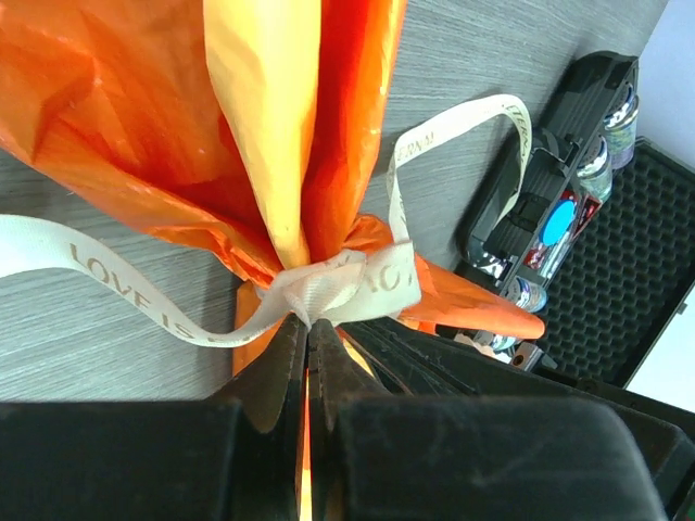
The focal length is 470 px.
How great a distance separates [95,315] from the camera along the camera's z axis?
0.18 meters

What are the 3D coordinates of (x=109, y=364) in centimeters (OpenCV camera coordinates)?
(-10.3, 4.5, 19.5)

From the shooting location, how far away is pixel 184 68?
0.484 feet

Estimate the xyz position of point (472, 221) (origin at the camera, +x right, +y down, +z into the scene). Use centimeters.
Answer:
(11.3, -3.5, 43.7)

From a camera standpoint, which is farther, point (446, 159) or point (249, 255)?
point (446, 159)

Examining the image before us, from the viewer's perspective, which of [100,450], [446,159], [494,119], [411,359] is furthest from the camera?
[494,119]

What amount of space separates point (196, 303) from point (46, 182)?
9.3 cm

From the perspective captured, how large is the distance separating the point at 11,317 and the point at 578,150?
1.502 feet

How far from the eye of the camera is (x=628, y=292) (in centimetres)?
68.8

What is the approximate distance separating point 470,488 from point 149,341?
204 millimetres

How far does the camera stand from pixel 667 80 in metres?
0.68

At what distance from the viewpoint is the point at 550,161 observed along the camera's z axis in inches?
17.60

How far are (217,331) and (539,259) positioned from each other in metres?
0.39

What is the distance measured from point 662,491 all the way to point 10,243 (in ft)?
0.68

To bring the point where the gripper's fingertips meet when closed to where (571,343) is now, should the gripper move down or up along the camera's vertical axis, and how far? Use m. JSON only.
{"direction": "down", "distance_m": 0.101}

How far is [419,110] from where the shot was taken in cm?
29.5

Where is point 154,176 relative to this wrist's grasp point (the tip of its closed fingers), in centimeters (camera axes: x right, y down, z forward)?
(-5.2, -4.8, 0.9)

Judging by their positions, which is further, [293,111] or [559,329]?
[559,329]

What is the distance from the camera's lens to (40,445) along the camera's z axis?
30 mm

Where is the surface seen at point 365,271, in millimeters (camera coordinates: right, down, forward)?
(6, 4, 160)

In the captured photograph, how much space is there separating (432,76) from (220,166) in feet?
0.57

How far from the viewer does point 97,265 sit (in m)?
0.16

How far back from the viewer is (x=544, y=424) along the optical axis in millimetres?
34

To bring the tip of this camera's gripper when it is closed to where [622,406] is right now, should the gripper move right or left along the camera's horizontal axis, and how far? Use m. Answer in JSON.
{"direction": "right", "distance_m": 0.102}

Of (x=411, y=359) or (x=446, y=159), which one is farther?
(x=446, y=159)

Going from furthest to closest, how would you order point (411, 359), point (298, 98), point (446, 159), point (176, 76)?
point (446, 159)
point (411, 359)
point (176, 76)
point (298, 98)

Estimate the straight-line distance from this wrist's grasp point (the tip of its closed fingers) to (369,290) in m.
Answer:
0.03
